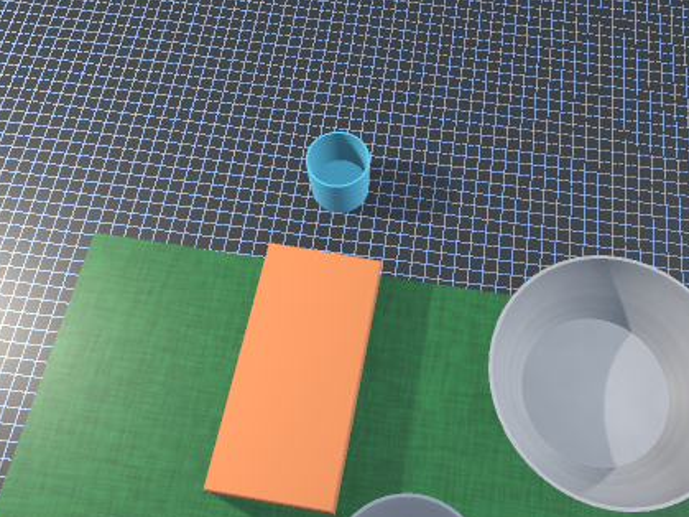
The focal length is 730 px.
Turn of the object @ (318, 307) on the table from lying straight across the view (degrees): 79
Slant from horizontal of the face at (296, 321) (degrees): 0
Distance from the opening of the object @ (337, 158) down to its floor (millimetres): 34
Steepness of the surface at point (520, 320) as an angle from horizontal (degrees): 60
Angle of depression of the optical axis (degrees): 68
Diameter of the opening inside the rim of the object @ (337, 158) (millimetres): 38
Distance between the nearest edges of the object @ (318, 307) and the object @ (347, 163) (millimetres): 37
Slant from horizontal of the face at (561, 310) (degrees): 54
